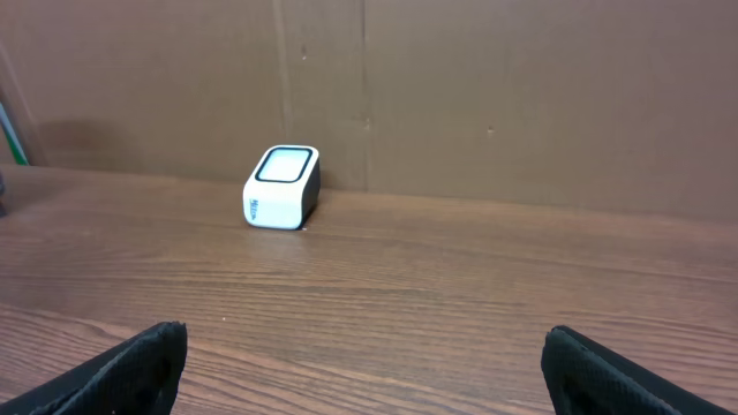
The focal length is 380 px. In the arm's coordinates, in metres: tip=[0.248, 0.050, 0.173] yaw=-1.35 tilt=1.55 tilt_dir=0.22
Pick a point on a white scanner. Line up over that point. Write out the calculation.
White scanner: pixel (283, 187)
Spot straight below the gripper: below the image
Offset right in the image ≈ -0.122 m
Offset up in the image ≈ 0.411 m
Image right, in the arm's axes = (cos(yaw), sin(yaw)) = (cos(-1.35), sin(-1.35)) = (0.219, -0.976)
Image up, in the arm's axes = (-sin(yaw), cos(yaw)) = (0.976, 0.219)
Move = offset right × image right + offset up × image up = -0.122 × (0.219, -0.976) + 0.411 × (0.976, 0.219) = (0.374, 0.209) m
Goal = tip + move = (0.248, 0.050) + (0.374, 0.209) = (0.622, 0.259) m
Length of the move = √(0.374² + 0.209²) = 0.428 m
Lined up already (within 0.02 m)? 0.428 ≥ 0.02, so no
